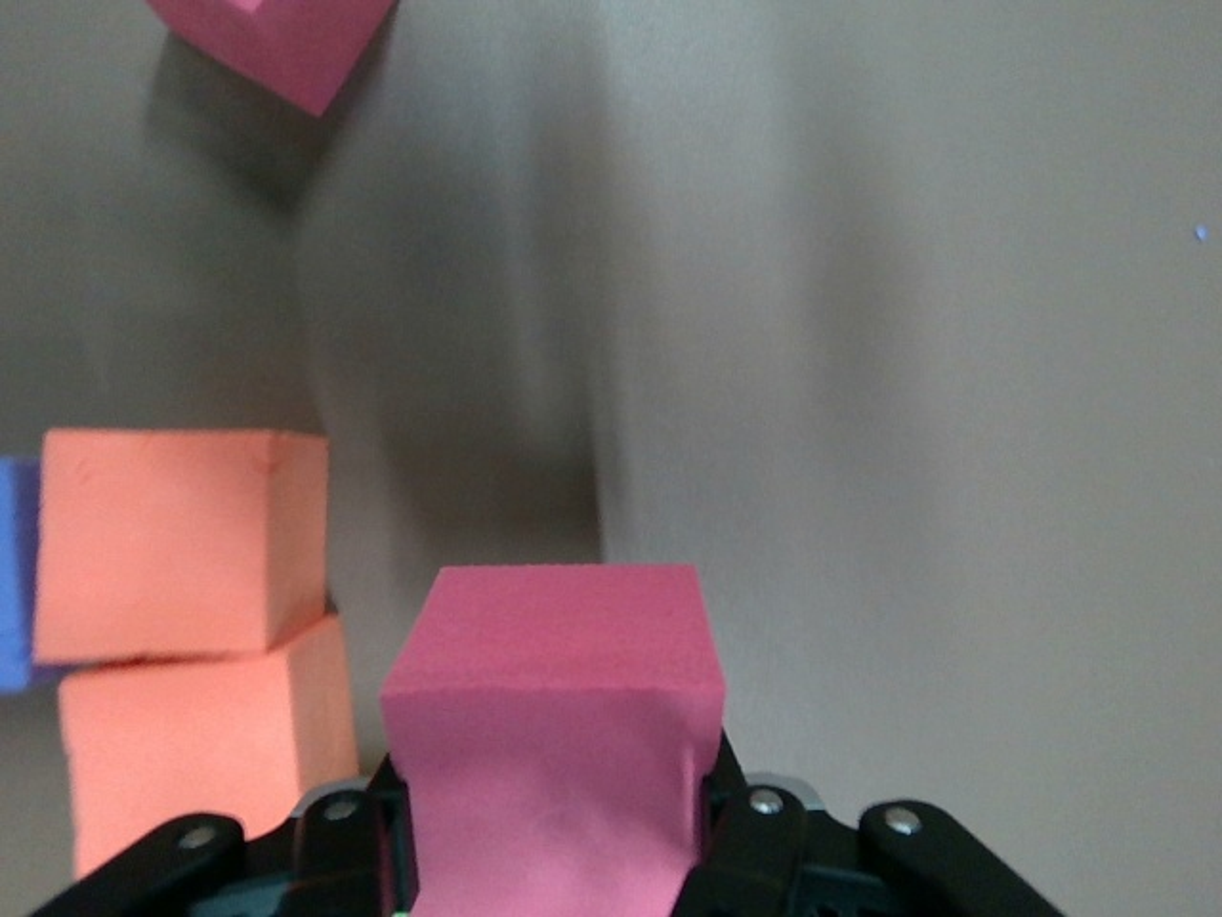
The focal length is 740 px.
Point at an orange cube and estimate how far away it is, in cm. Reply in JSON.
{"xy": [231, 736], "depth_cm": 19.9}
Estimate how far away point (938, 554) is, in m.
0.281
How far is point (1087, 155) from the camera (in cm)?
29.0
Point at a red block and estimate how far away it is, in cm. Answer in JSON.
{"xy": [184, 539], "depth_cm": 19.8}
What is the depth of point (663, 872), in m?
0.129
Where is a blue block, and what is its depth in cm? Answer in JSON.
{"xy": [20, 472], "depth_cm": 19.7}
